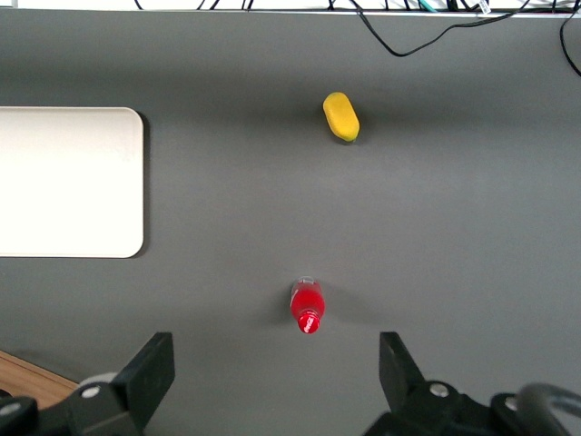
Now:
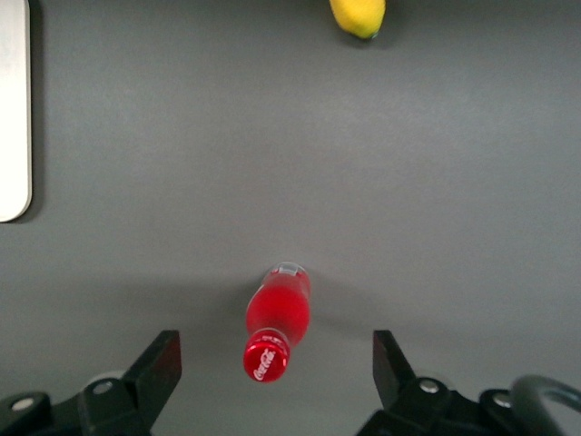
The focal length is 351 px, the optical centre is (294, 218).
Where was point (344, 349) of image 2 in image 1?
[343, 330]
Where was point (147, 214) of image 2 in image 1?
[217, 250]
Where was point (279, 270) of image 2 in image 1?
[302, 281]
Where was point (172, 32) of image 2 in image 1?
[231, 137]
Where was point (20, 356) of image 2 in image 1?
[135, 344]
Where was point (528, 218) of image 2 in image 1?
[452, 244]
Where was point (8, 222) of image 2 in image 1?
[128, 257]
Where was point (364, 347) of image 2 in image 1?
[356, 328]
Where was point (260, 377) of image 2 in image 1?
[307, 330]
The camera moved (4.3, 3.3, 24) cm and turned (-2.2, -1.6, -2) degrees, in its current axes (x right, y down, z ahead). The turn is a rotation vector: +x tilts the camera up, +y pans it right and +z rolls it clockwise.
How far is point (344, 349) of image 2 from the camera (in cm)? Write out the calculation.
Same point in image 1: (343, 330)
Lens distortion: small
With the camera's turn undone = (343, 330) rotated by (2.2, 1.6, 2) degrees = (349, 318)
Shift in y = 318 - 349 = -31 px
Pixels from centre = 318 - 218 = 100 px
Depth = (focal length · move down - pixels from centre · move ahead) / shift = (351 · 3.3 - 100 · 24) / (-31) = (1158.3 - 2400) / (-31) = -1241.7 / (-31) = 40.1 cm
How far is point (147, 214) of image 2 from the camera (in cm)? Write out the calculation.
Same point in image 1: (217, 250)
Lens distortion: small
With the camera's turn undone = (217, 250) rotated by (2.2, 1.6, 2) degrees = (227, 234)
Shift in x = 227 - 147 = 80 px
Pixels from centre = 227 - 294 = -67 px
Depth = (focal length · move right - pixels from centre · move ahead) / shift = (351 · 4.3 - (-67) · 24) / 80 = (1509.3 - (-1608)) / 80 = 3117.3 / 80 = 39.0 cm
